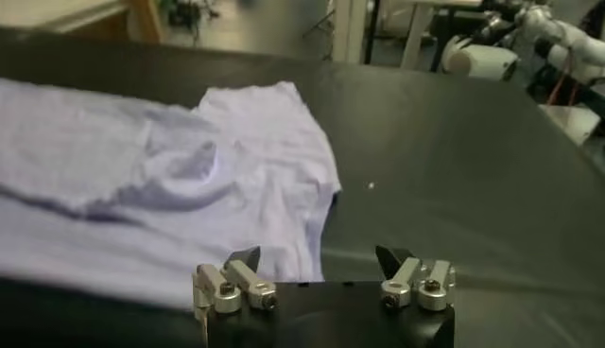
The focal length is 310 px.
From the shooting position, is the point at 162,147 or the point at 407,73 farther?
the point at 407,73

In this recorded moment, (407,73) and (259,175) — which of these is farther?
(407,73)

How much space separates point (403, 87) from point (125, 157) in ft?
1.542

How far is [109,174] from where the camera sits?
35.4 centimetres

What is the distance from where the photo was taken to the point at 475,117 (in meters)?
0.503

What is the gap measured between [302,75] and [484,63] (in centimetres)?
236.3

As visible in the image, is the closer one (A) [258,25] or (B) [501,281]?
(B) [501,281]

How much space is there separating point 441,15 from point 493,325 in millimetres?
3629

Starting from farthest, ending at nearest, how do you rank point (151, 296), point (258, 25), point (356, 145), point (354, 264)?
point (258, 25), point (356, 145), point (354, 264), point (151, 296)

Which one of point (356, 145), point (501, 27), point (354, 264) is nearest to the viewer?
point (354, 264)

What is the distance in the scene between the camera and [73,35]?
701 millimetres

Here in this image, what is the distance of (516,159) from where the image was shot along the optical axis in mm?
423

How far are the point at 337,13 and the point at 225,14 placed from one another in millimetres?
3217

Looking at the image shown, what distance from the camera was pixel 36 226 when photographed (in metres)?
0.298

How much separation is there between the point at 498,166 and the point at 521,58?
3.070 metres

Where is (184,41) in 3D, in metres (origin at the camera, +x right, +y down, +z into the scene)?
(-1.194, -1.371, 3.094)

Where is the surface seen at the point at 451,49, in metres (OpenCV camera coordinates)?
(1.208, -1.054, 2.533)

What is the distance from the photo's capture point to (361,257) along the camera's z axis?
29.4 centimetres

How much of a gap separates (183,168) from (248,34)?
3406 millimetres

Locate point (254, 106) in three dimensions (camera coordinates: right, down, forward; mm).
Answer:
(-78, -114, 494)

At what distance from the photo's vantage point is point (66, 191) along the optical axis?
1.080 feet

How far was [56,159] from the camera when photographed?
0.370m

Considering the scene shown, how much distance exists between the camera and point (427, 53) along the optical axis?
119.82 inches
